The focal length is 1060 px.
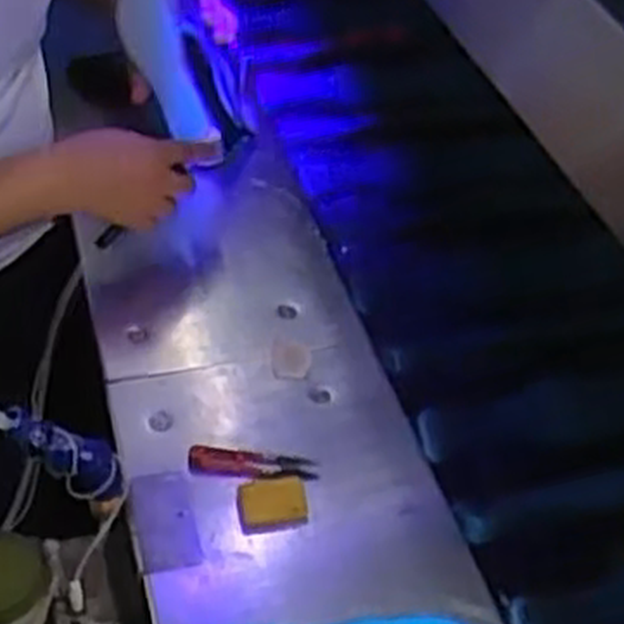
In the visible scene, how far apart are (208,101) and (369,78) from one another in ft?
1.134

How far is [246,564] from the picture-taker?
795 millimetres

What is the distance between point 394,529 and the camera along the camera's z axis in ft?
2.770

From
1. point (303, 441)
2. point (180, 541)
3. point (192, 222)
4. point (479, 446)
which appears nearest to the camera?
point (180, 541)

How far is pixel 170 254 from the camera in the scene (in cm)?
108.1

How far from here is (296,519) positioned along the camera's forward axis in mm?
815

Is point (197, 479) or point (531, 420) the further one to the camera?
point (531, 420)

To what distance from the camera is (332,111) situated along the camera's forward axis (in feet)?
4.385

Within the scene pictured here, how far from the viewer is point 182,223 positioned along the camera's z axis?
1.135 m

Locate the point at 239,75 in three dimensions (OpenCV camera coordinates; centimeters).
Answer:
(-8.0, -25.9, 115.5)

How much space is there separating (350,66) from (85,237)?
56.9 cm

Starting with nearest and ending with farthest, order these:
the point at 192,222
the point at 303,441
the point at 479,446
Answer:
the point at 303,441 < the point at 479,446 < the point at 192,222

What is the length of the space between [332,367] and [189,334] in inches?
5.36

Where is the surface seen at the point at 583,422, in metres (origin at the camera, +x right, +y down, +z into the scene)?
(0.253, 0.103, 1.019)

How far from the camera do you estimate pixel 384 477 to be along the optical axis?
2.851ft

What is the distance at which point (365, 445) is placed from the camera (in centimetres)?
88.4

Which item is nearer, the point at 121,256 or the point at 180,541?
the point at 180,541

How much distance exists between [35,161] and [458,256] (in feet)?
1.724

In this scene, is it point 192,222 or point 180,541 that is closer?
point 180,541

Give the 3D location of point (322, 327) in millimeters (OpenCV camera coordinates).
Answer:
(9, 14, 981)

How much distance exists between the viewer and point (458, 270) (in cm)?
121.9

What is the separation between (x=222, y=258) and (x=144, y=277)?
0.081m

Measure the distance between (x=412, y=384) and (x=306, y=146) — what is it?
1.382 ft
